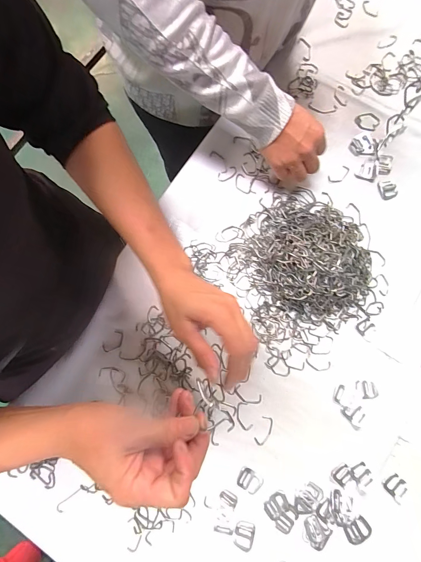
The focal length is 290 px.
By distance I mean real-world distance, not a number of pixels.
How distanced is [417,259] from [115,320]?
18.55 inches

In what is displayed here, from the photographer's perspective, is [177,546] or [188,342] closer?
[188,342]

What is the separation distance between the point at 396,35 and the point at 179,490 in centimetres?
75.0

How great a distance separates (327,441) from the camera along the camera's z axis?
1.296ft

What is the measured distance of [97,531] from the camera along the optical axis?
0.380 metres

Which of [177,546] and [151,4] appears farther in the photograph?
[177,546]

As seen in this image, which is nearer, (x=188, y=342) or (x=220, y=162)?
(x=188, y=342)

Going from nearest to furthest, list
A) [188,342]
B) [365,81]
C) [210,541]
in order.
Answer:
1. [188,342]
2. [210,541]
3. [365,81]

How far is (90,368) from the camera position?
0.416 meters

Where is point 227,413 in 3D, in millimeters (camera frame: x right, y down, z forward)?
(24, 186, 406)

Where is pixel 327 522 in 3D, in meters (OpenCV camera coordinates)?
(0.152, 0.313, 0.373)

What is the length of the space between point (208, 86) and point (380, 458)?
52.2 centimetres

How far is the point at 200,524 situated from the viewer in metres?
0.382

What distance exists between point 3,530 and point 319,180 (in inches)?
61.00

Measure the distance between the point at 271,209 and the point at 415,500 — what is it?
1.455 ft

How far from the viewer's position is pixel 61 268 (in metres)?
0.304

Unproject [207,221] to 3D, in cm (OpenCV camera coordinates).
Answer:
(-0.5, -9.4, 45.1)

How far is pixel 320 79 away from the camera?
494 mm

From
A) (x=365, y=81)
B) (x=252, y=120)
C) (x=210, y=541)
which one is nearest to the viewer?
(x=252, y=120)

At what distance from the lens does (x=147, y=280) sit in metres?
0.434

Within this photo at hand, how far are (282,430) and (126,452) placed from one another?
25.7cm

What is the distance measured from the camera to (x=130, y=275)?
0.437 meters

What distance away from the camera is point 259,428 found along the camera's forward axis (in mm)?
401
